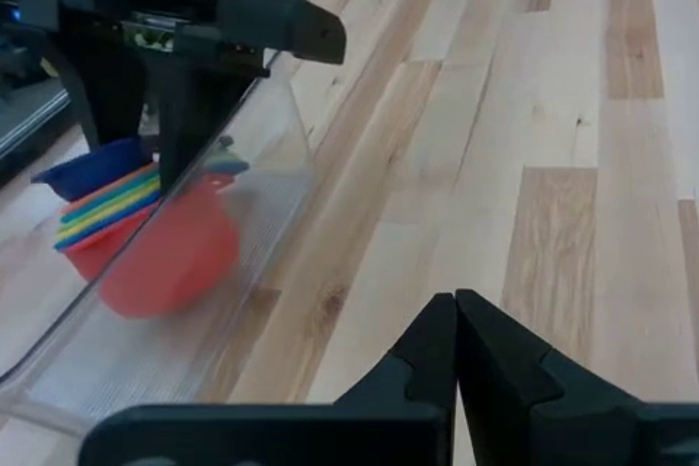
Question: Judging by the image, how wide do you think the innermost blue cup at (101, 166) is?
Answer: 1.6 centimetres

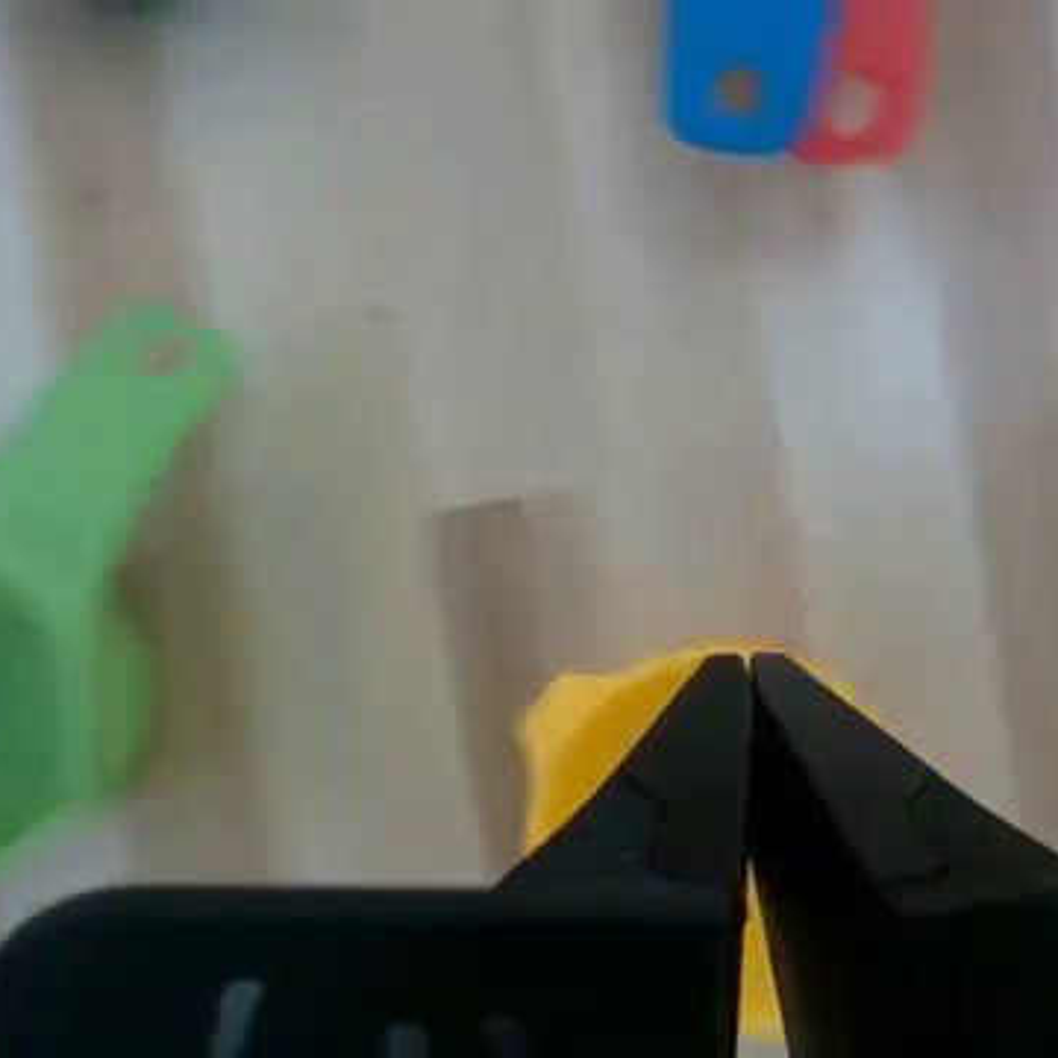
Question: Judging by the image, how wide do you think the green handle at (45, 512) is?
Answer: 3.3 centimetres

